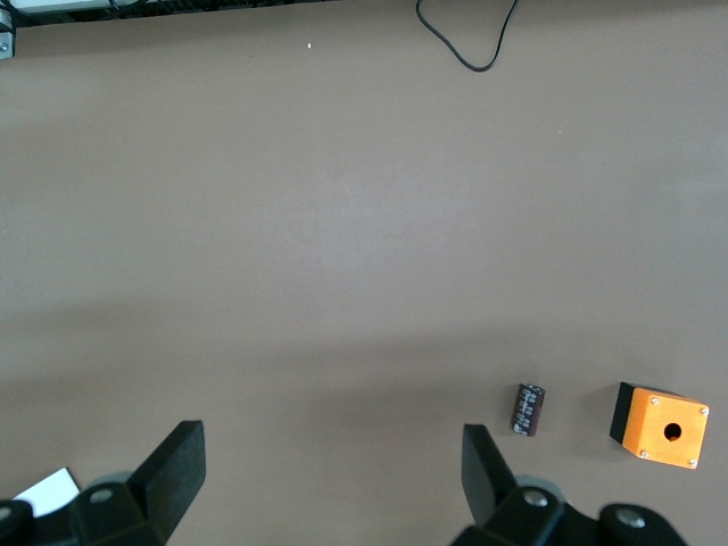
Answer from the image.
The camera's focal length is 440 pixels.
the camera and the point at (387,455) less than 34 in apart?
=> yes
How far does the point at (226,158) lie from the point of view of this shot?
=> 23.3 in
From the point at (496,214), how far is the point at (387,455)?
=> 14.0 in
Depth to the point at (683,22), please.
=> 22.4 in
Is the point at (604,303) at less than 47 in from the camera?
=> yes
